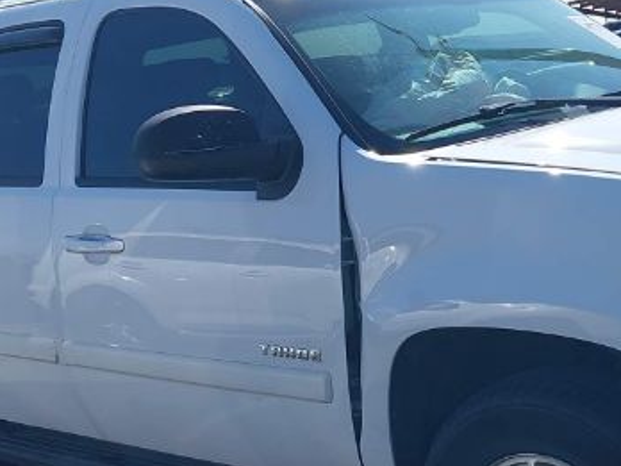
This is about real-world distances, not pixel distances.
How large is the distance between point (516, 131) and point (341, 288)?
2.13ft

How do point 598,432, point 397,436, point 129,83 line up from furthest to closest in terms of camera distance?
point 129,83 > point 397,436 > point 598,432

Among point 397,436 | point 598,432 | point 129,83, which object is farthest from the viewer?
point 129,83

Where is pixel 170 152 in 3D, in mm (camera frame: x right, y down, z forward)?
(-370, -212, 3576)

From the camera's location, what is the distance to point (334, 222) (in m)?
3.56

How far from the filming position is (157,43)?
172 inches

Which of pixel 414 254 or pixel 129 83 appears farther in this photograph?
pixel 129 83

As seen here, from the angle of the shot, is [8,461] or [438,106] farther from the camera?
[8,461]

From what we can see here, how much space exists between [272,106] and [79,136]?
95cm

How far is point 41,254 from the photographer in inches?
180

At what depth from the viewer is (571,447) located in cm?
299

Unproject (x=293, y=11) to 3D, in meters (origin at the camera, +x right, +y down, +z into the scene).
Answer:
(-0.05, -0.67, 4.06)

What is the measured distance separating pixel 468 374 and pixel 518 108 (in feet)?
2.64

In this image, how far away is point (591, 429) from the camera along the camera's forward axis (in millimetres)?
2960

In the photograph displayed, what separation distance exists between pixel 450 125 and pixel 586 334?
916 mm

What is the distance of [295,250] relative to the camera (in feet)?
12.0

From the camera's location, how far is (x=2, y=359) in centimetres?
493

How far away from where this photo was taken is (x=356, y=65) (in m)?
3.89

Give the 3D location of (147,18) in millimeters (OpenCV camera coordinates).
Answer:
(-527, -696, 4413)

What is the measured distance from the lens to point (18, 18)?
504 centimetres

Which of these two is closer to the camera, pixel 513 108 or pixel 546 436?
pixel 546 436

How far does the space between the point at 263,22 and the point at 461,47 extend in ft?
2.05

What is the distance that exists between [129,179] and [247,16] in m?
0.68
